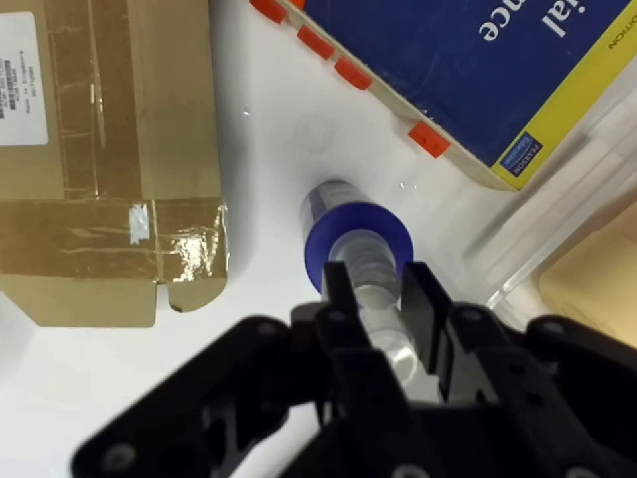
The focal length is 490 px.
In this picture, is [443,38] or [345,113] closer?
[443,38]

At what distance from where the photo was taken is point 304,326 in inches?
5.17

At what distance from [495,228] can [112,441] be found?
33.8 cm

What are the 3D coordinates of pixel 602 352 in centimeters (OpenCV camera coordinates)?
(6.3, 2.6, 11.4)

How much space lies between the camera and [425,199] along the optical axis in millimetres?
366

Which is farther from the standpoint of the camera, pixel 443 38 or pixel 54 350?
pixel 54 350

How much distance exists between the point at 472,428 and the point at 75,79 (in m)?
0.282

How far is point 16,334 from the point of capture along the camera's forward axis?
1.177 ft

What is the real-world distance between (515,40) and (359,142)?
0.377 feet

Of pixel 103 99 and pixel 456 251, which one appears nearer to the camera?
pixel 103 99

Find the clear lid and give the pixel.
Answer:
(389, 346)

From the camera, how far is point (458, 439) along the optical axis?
89 mm

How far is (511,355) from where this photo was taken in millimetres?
105

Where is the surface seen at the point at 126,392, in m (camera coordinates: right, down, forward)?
(-0.152, 0.122, 0.376)

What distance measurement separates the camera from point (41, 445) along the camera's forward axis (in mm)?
382

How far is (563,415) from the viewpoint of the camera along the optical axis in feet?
0.285

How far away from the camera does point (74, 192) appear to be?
0.289 metres

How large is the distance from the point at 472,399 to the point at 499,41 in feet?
0.871
